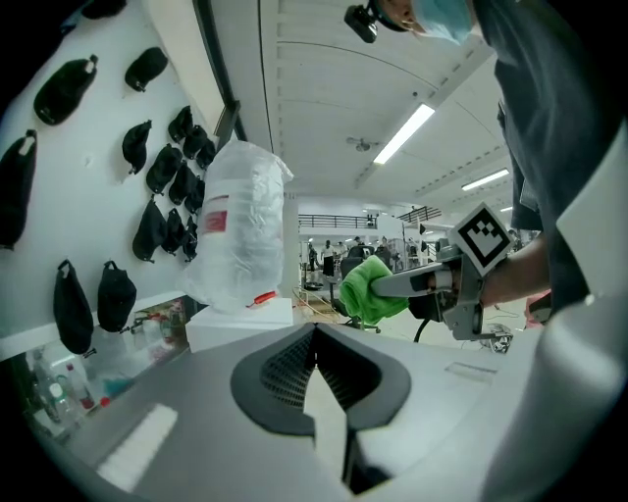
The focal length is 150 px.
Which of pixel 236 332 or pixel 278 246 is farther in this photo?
pixel 278 246

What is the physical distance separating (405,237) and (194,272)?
13.525ft

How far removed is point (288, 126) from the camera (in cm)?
174.9

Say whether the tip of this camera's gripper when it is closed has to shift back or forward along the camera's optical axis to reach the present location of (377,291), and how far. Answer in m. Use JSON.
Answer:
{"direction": "forward", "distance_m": 0.087}

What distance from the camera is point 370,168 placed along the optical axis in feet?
8.816

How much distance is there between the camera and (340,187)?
12.050 feet

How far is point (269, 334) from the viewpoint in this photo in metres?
0.086

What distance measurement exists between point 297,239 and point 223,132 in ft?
4.757

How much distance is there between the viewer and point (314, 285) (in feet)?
10.847

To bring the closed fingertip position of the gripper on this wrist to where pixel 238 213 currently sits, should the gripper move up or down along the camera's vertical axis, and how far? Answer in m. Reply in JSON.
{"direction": "up", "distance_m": 0.147}

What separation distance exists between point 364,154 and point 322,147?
781 mm

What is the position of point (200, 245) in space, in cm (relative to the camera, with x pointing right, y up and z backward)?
(-29.4, 1.3, -32.9)

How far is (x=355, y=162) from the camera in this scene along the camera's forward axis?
101.60 inches

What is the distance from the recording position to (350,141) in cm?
203.6

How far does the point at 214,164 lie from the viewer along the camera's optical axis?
368 millimetres

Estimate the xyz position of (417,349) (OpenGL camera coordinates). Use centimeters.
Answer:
(5.5, -5.3, -6.1)

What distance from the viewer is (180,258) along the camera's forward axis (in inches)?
27.59

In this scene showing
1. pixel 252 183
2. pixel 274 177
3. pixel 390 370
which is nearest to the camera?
pixel 390 370

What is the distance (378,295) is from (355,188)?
3.870m

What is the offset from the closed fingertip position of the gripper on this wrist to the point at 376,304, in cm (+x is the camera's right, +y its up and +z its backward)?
(8.1, -2.4, -8.6)

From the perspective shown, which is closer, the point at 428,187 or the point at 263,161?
the point at 263,161

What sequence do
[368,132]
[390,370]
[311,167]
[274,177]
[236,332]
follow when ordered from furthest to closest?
[311,167] > [368,132] > [274,177] > [236,332] > [390,370]

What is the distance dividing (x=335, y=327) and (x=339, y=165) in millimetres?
3191

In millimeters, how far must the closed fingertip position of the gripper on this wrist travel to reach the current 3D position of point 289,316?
308

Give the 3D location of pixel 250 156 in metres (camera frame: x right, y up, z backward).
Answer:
(-0.187, 0.279, -0.374)

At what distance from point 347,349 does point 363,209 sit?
15.825ft
